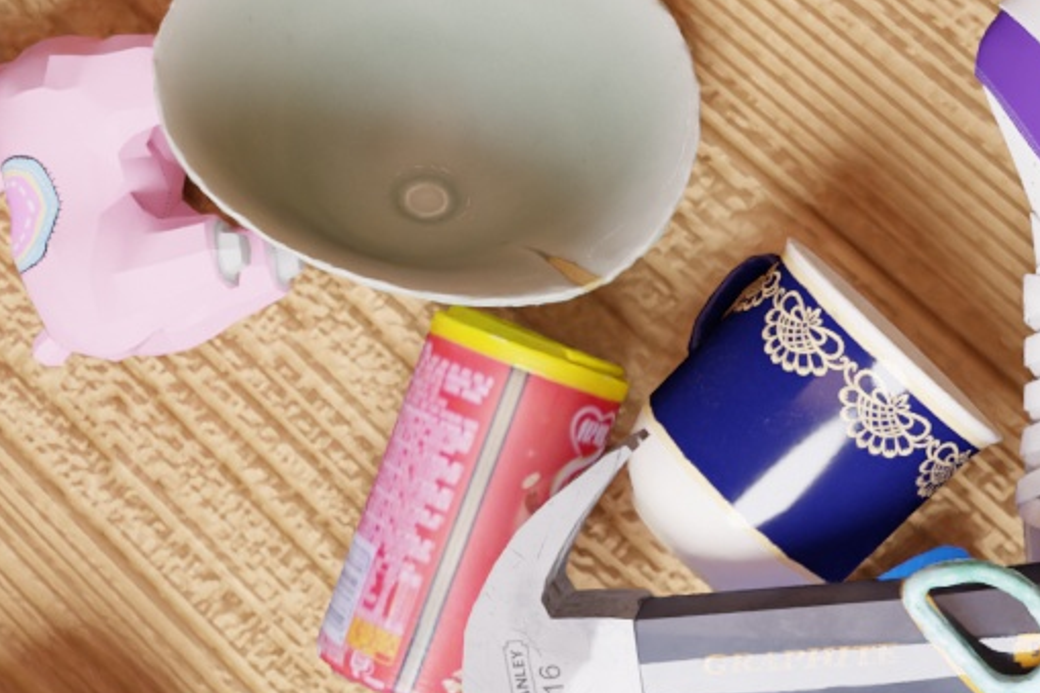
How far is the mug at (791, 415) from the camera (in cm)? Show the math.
Edges: (671, 549), (895, 326)
Real size ≈ 9.7 cm
Size in pixels = sqrt((895 - 671)^2 + (549 - 326)^2) = 316 px
Focal length ≈ 1870 px
Depth = focal length * real size / size in pixels = 1870 * 9.7 / 316 = 57.4 cm
